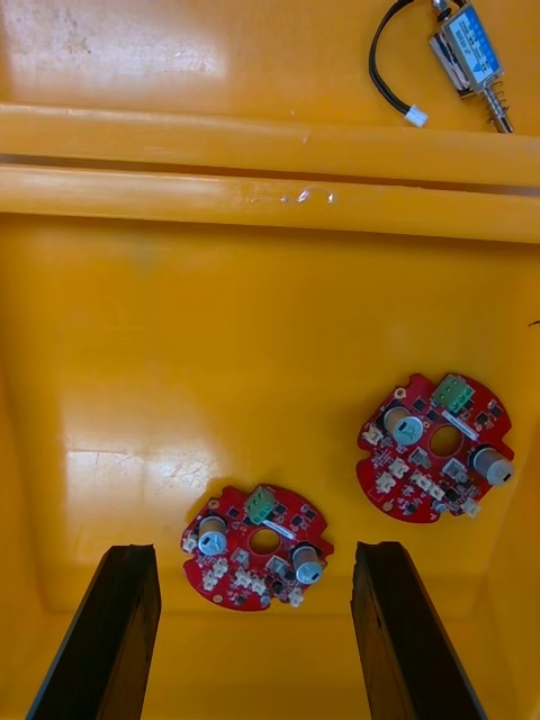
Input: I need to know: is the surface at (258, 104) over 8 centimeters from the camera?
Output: yep
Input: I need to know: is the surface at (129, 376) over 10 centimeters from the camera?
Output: yep
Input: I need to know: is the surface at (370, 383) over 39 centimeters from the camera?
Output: nope
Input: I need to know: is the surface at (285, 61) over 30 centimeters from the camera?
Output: nope
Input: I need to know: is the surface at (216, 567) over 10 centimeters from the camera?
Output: yep
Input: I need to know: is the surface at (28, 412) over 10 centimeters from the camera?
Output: yep
